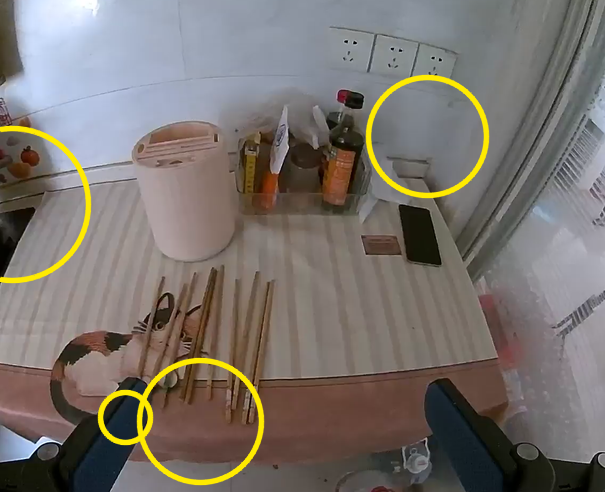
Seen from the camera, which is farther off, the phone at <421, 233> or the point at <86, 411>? Looks like the phone at <421, 233>.
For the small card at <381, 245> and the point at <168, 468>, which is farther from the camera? That's the point at <168, 468>.
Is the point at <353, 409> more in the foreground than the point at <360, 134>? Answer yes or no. yes
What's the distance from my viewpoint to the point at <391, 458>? It's 83.7 centimetres away.
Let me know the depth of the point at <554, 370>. 46.0 centimetres from the camera.
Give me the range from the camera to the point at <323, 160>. Roughly 59.6 centimetres from the viewpoint.
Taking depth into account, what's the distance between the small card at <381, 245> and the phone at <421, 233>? That's roughly 10.0 centimetres.
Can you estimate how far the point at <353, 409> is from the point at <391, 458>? roughly 63.6 centimetres
